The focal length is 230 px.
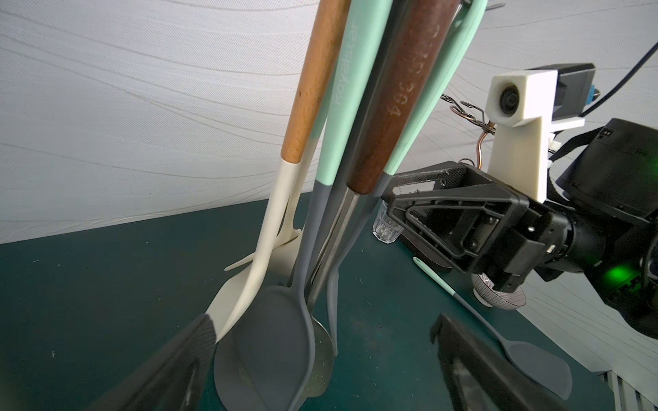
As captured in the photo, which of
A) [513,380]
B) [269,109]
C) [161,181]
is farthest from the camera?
[269,109]

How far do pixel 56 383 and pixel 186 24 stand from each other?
42.3cm

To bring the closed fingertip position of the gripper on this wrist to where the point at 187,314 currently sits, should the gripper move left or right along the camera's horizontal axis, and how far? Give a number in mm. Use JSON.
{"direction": "left", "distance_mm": 194}

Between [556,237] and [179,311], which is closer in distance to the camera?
[556,237]

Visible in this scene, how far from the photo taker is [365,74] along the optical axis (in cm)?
11.1

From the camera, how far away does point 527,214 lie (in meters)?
0.149

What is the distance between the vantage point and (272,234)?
0.581 feet

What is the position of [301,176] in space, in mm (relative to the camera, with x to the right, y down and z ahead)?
(-18, -15, 168)

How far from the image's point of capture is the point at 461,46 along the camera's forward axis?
104 mm

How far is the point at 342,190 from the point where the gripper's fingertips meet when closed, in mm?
72

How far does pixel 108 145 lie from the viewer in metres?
0.342

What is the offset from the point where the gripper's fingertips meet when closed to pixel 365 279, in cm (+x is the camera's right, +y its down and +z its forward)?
(8.4, 10.7, 38.4)

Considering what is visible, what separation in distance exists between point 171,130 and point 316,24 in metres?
0.367

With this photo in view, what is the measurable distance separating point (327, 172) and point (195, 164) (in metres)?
0.397

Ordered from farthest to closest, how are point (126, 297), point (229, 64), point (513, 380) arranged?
point (229, 64) → point (126, 297) → point (513, 380)

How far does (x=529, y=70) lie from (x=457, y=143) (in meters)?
0.553

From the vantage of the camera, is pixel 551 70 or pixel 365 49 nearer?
pixel 365 49

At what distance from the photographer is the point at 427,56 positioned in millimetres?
98

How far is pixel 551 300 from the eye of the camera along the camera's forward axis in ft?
1.808

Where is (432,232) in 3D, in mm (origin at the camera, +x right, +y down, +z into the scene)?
(76, 23, 162)

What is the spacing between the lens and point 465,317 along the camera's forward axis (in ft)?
1.586

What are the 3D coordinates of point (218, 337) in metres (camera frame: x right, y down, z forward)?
(-0.096, 0.118, 0.209)

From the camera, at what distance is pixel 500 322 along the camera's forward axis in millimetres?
503

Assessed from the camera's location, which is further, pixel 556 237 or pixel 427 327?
pixel 427 327

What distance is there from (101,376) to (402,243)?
581 millimetres

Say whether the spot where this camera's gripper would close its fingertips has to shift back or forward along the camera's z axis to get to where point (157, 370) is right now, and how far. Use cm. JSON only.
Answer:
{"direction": "back", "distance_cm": 2.9}

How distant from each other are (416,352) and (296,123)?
418 mm
